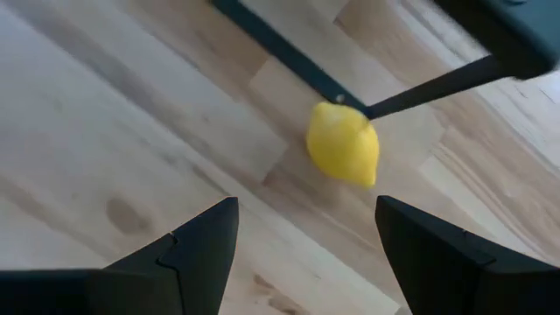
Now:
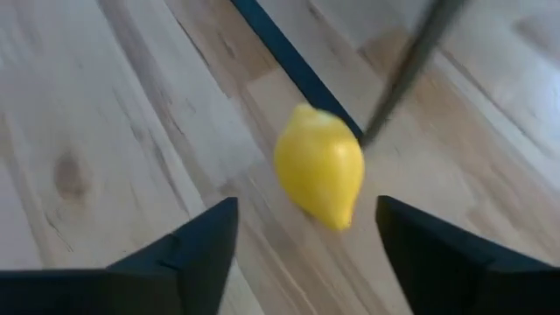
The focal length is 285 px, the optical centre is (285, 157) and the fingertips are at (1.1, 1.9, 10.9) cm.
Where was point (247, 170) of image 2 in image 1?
[280, 160]
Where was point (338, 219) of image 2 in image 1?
[366, 179]
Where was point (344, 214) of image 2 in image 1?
[370, 176]
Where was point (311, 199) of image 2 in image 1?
[345, 171]
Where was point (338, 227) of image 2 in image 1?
[367, 183]
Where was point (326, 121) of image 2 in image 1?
[346, 114]
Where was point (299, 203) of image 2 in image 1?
[335, 176]
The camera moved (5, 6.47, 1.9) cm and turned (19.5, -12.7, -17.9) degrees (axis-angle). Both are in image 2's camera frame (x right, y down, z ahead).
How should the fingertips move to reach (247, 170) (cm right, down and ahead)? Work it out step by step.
Match in image 1: (280, 160)
Lens distortion: small
Corrected for the turn = (280, 160) rotated by (-19.5, 12.7, 17.9) degrees = (328, 270)
Parallax in y = 270 - 170 = 100 px
Pixels from centre = 270 - 157 = 113 px
Depth = (focal length * move down - pixels from centre * move ahead) / parallax = (285 * 6.47 - 113 * 1.9) / 100 = (1843.95 - 214.7) / 100 = 1629.25 / 100 = 16.3 cm
Right of the camera = (x - centre x) * depth / focal length = (247 - 285) * 16.3 / 285 = -2.2 cm
Down from the camera = (y - centre y) * depth / focal length = (170 - 157) * 16.3 / 285 = 0.7 cm
From the fingertips = (right, down, depth) - fingertips = (-2.2, 0.7, 16.3) - (1.1, 1.9, 10.9) = (-3.3, -1.2, 5.4) cm
If I closed now, would that point be between the fingertips? no
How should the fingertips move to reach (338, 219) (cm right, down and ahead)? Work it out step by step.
Match in image 1: (366, 179)
Lens distortion: small
Corrected for the turn = (366, 179) rotated by (-19.5, 12.7, 17.9) degrees = (423, 331)
Parallax in y = 331 - 219 = 112 px
Pixels from centre = 331 - 157 = 174 px
Depth = (focal length * move down - pixels from centre * move ahead) / parallax = (285 * 6.47 - 174 * 1.9) / 112 = (1843.95 - 330.6) / 112 = 1513.35 / 112 = 13.5 cm
Right of the camera = (x - centre x) * depth / focal length = (338 - 285) * 13.5 / 285 = 2.5 cm
Down from the camera = (y - centre y) * depth / focal length = (219 - 157) * 13.5 / 285 = 2.9 cm
From the fingertips = (right, down, depth) - fingertips = (2.5, 2.9, 13.5) - (1.1, 1.9, 10.9) = (1.4, 1.0, 2.6) cm
If I closed now, would that point be between the fingertips? no
